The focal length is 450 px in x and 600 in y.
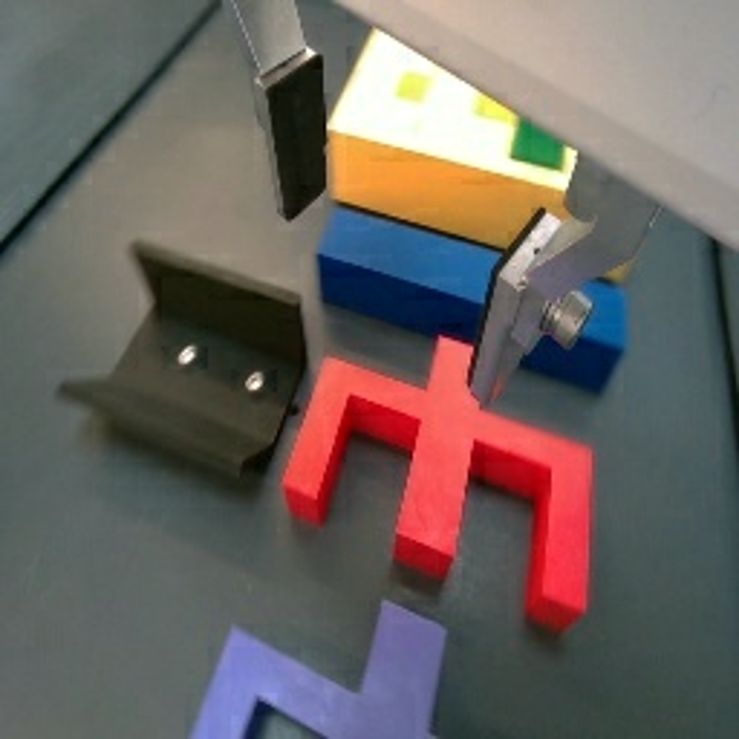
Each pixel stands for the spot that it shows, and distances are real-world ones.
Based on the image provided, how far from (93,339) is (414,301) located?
227 millimetres

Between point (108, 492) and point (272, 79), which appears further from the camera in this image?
point (108, 492)

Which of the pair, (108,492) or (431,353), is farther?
(431,353)

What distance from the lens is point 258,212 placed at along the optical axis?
1.235 ft

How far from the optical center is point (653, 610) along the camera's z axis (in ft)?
0.778

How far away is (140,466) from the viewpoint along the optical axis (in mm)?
275

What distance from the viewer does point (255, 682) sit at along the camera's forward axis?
0.197 metres

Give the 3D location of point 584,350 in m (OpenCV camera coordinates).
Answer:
(0.138, -0.009, 0.278)

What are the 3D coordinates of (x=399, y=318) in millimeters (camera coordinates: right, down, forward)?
(27, -26, 317)

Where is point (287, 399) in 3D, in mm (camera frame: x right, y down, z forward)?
(-47, 15, 289)

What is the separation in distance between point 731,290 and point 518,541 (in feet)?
0.731

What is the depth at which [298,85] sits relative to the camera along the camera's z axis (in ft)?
0.508

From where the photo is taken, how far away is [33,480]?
0.889 ft

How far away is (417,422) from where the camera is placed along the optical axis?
25.7 cm

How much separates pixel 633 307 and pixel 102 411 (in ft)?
1.175

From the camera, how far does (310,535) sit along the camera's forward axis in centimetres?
25.6

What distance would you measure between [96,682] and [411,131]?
0.323 m

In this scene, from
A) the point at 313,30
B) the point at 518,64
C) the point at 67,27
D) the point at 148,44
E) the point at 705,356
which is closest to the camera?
the point at 518,64

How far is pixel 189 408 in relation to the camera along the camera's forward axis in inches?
11.25

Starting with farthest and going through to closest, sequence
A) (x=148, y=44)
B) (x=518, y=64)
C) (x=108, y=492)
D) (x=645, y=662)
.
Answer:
(x=148, y=44), (x=108, y=492), (x=645, y=662), (x=518, y=64)

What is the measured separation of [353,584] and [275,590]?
0.139 ft

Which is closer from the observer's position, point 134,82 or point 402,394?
point 402,394

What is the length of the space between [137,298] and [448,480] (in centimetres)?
25.0
